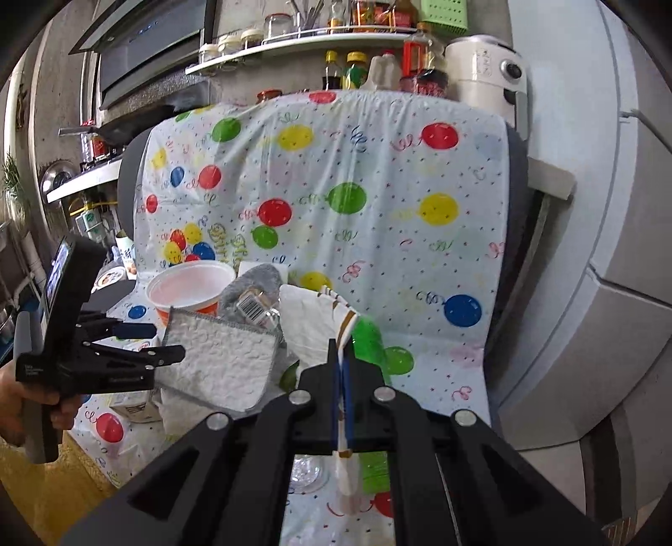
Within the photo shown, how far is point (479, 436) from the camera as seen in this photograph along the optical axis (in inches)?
2.23

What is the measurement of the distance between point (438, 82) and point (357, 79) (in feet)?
0.83

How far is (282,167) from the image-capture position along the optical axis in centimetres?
33.3

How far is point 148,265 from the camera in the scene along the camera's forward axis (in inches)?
17.67

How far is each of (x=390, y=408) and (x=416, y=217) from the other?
0.28m

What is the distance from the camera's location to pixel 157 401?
0.21 m

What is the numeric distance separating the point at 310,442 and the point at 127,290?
0.61 metres

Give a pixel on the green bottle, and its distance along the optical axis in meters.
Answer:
[370,340], 0.285 meters

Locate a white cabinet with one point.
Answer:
(608,251)

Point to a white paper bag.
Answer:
[311,328]

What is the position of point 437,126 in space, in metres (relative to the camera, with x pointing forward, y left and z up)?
(0.277, -0.135, 0.207)

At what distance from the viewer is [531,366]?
398 mm

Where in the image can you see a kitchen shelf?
(357,38)

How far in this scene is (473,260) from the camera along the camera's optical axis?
298 millimetres

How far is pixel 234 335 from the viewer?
0.27 meters

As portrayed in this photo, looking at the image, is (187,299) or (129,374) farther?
(187,299)

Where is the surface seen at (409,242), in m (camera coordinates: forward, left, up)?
(0.319, -0.095, 0.053)

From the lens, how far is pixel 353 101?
0.979ft

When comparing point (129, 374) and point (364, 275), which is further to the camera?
point (364, 275)

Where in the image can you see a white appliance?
(482, 67)

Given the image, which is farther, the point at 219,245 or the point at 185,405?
the point at 219,245
